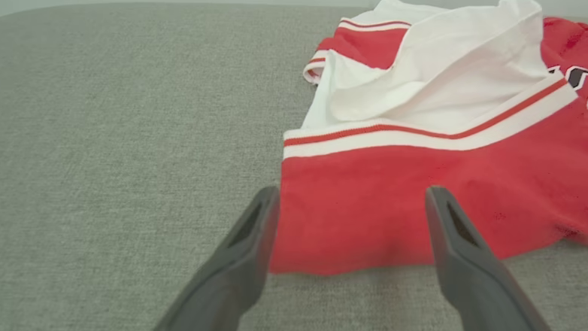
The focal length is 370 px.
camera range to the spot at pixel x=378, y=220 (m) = 0.14
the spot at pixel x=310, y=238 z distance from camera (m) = 0.14
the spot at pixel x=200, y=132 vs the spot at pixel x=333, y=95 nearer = spot at pixel x=333, y=95
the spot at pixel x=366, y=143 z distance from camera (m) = 0.16
